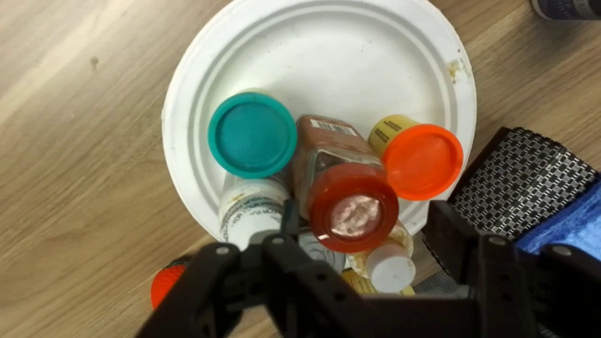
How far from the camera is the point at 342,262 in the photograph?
22.5 cm

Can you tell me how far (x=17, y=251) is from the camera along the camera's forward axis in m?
0.270

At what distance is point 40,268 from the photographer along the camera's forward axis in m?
0.279

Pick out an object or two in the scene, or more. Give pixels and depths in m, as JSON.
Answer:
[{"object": "white-capped bottle", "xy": [390, 269], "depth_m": 0.192}, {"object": "white plate", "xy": [328, 61], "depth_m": 0.235}, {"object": "orange-lidded yellow tub", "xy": [422, 162], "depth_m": 0.216}, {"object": "teal-lidded cup", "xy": [252, 135], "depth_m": 0.200}]

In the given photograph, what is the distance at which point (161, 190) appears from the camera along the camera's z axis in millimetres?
263

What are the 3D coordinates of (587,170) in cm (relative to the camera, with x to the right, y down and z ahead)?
(18.6, -0.1, 22.5)

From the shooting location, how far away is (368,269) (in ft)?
0.644

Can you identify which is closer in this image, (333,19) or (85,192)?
(333,19)

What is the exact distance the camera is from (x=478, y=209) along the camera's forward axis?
0.253 m

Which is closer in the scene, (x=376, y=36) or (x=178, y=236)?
(x=376, y=36)

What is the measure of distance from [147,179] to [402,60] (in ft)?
0.668

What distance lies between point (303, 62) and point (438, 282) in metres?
0.240

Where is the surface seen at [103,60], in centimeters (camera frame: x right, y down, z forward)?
(-12.8, -7.2, 22.2)

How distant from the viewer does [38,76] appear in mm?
222

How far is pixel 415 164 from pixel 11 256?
314mm

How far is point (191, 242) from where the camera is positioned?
284 millimetres

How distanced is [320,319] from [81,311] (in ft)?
1.009

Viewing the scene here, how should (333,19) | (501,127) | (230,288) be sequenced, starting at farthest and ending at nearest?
(501,127) > (333,19) > (230,288)
